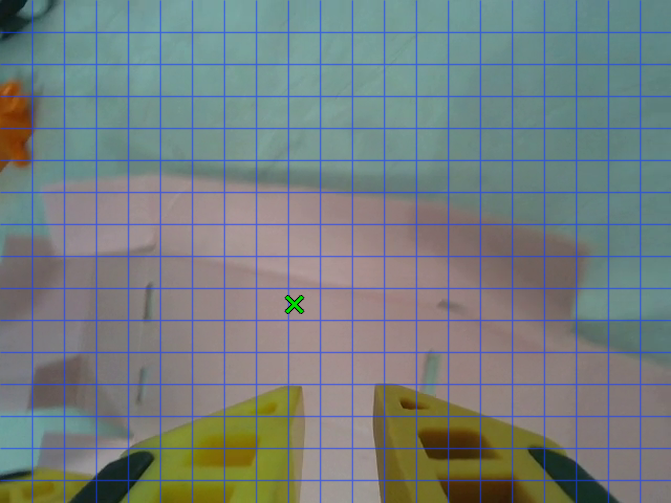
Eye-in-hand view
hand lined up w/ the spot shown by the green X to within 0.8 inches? no
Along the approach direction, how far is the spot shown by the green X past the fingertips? 3.3 inches
